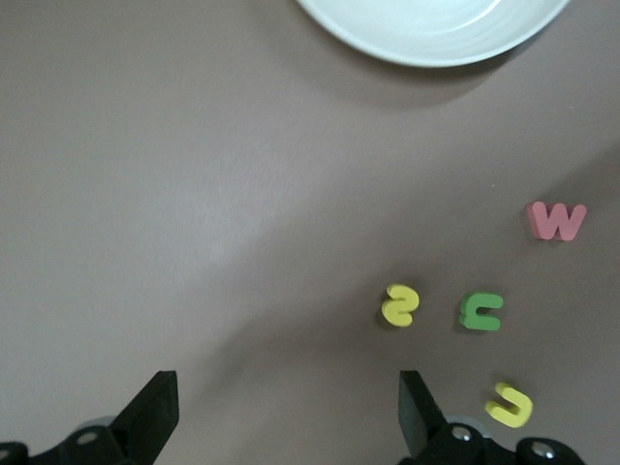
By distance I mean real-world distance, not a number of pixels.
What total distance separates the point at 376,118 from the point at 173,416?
19.4cm

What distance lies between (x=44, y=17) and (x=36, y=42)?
0.050 feet

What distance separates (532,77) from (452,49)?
61mm

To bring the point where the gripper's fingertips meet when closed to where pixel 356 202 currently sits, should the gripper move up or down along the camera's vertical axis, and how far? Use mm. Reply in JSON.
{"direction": "up", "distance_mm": 84}

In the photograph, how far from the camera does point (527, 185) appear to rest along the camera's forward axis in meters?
0.241

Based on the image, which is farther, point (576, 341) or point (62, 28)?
point (576, 341)

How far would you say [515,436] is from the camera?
0.809 ft

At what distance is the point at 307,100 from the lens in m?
0.233

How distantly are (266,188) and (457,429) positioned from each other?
0.168m

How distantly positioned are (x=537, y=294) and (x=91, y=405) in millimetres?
294

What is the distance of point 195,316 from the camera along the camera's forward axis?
0.234 m

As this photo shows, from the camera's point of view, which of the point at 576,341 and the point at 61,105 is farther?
the point at 576,341

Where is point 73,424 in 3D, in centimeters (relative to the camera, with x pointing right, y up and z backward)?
(-15.0, -11.7, -23.2)

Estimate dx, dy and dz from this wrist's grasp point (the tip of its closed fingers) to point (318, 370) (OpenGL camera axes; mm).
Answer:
(14, -23, -74)

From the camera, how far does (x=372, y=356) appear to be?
240mm

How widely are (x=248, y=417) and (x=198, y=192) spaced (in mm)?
145

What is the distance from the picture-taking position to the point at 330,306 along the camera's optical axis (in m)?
0.238

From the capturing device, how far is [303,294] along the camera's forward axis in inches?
9.31

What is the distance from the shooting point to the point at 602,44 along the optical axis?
241 mm

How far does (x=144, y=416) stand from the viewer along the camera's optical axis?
0.397 ft

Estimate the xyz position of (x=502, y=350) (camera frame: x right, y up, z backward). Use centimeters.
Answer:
(12.4, -7.4, -24.4)

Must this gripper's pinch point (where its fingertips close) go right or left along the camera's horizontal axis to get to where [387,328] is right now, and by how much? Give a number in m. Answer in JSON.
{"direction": "right", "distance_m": 0.058}

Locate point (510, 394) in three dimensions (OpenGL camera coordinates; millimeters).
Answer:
(127, -102, -240)

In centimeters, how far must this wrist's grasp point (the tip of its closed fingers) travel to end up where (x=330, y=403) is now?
9.0
